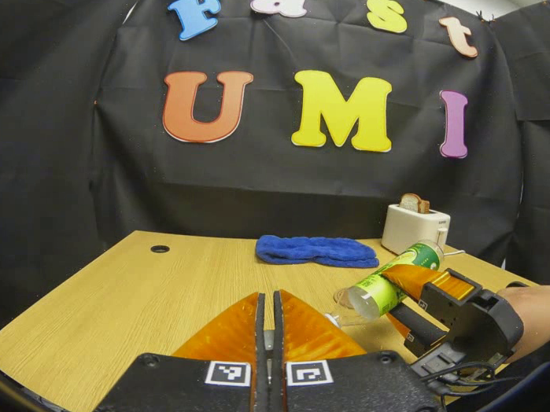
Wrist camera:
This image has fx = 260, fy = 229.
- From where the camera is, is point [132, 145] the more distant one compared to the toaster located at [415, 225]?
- Yes
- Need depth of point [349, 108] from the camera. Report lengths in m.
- 0.727 meters.
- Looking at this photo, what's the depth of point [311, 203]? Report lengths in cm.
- 76.5 centimeters.
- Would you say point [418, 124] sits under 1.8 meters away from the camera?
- Yes
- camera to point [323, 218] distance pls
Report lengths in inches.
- Roughly 30.5 inches.
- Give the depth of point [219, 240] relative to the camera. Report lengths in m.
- The depth is 0.747 meters.
